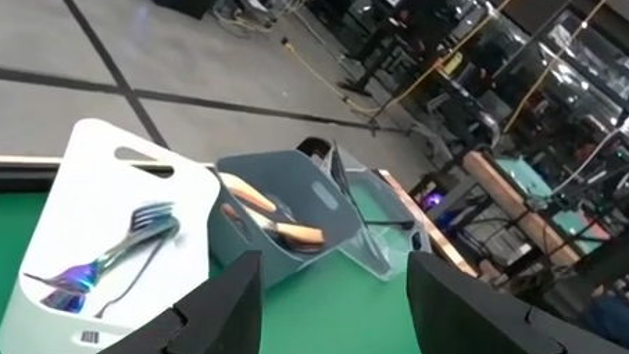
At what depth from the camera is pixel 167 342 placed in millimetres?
61

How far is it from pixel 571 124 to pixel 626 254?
13.993 feet

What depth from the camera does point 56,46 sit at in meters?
2.074

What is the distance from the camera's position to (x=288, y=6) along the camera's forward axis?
525.4 cm

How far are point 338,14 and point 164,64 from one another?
3.341 metres

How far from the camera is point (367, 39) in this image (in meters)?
5.334

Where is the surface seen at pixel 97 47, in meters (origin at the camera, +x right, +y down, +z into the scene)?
(-1.127, -0.669, 2.301)

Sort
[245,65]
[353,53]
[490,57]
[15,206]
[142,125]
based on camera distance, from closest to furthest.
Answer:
[15,206] < [142,125] < [245,65] < [490,57] < [353,53]

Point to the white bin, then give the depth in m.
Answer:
[95,251], 0.352 m

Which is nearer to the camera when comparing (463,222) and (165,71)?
(165,71)

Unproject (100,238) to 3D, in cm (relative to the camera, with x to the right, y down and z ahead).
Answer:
(-17.9, 5.1, 36.6)

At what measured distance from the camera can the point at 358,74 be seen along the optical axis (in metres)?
5.339

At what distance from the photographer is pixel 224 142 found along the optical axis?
2435mm

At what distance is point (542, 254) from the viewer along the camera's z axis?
1.935 metres

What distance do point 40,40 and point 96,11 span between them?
2.124 ft

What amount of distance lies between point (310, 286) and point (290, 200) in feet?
0.414

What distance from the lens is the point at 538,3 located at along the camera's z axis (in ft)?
15.272

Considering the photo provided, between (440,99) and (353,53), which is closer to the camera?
(440,99)
